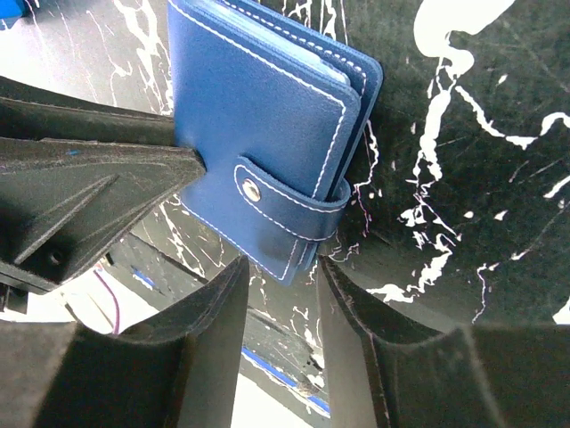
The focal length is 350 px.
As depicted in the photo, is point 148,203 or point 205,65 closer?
point 205,65

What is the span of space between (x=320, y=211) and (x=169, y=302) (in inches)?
11.44

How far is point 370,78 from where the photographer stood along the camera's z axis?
9.5 cm

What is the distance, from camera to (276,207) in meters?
0.123

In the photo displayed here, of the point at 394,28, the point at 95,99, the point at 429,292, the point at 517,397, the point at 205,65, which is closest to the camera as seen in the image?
the point at 517,397

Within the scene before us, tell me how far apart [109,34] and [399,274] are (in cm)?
17.1

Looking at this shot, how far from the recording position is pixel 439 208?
109mm

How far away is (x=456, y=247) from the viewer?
114 mm

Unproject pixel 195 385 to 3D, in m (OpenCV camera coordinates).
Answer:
(-0.016, 0.030, 0.063)

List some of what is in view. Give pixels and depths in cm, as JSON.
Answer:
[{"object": "snap strap", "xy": [267, 201], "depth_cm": 12.5}]

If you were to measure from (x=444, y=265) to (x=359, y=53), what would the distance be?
7.5cm

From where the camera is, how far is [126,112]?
0.491 feet

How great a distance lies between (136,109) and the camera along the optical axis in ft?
0.614

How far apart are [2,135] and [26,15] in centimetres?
12.0

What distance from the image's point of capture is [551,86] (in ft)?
0.248

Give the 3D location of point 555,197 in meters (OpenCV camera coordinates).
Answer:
(0.068, -0.005, 0.087)

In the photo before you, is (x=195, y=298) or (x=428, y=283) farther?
(x=428, y=283)

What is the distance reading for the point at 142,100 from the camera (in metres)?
0.178
